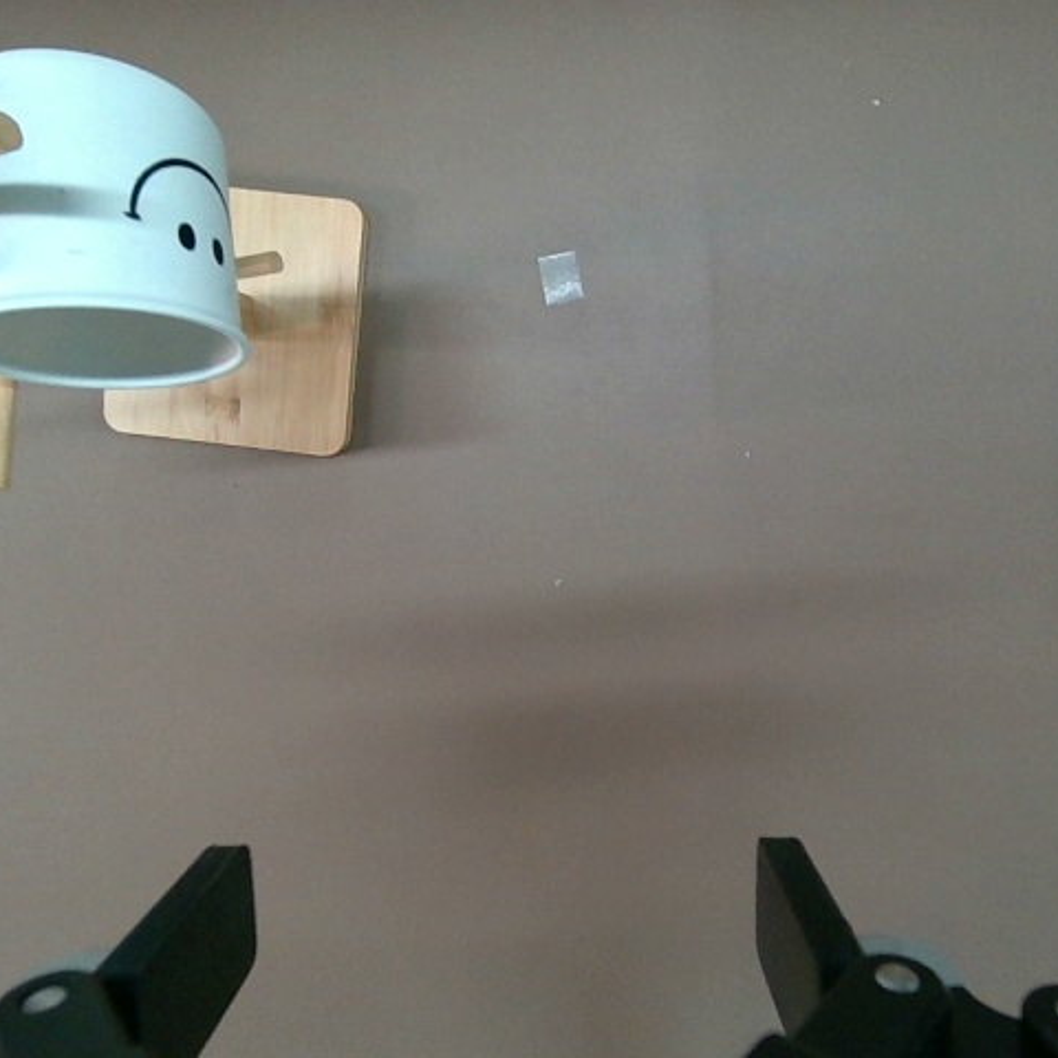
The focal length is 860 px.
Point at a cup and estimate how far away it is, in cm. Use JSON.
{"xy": [84, 263], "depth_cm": 25.9}
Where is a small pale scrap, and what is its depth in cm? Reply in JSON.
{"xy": [560, 274], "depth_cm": 53.7}
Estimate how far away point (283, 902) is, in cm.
60.3
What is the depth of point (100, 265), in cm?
26.1
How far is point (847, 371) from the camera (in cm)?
53.5
